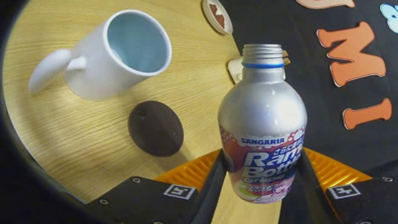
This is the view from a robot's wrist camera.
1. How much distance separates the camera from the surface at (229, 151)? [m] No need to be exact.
approximately 0.13 metres
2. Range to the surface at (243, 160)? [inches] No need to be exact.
approximately 5 inches
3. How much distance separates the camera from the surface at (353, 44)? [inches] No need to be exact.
approximately 23 inches
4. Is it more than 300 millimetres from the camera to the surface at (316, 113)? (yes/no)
yes
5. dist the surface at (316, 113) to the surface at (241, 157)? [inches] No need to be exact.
approximately 32 inches
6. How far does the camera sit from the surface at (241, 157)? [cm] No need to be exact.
approximately 12 centimetres
